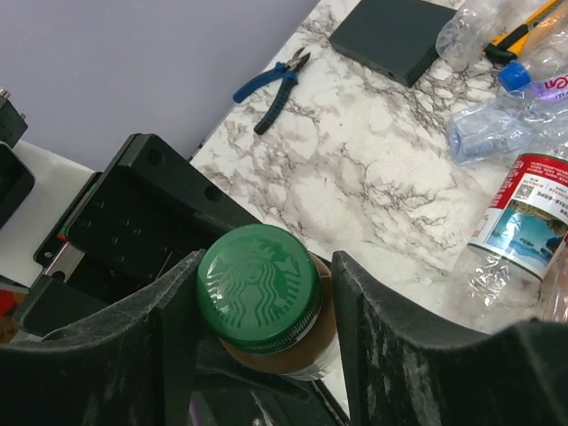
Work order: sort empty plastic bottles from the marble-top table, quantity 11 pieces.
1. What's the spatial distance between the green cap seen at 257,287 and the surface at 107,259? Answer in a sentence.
The vector from the green cap seen at 257,287 to the surface at 107,259 has a length of 9.5 centimeters.
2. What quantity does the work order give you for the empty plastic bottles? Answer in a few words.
11 pieces
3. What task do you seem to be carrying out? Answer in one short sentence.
I seem to be gripping a bottle by its top to pick it up or move it.
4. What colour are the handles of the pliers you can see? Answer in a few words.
Blue and black
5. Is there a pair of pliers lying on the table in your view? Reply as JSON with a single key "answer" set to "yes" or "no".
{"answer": "yes"}
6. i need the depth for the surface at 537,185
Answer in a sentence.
The estimated depth of the surface at 537,185 from the camera is 29.9 centimeters.
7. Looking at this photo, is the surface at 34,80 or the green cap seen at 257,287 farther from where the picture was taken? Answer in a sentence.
For the surface at 34,80 versus the green cap seen at 257,287, the deeper object is the surface at 34,80.
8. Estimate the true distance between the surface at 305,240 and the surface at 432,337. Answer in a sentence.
The direct distance between the surface at 305,240 and the surface at 432,337 works out to 41.8 centimeters.
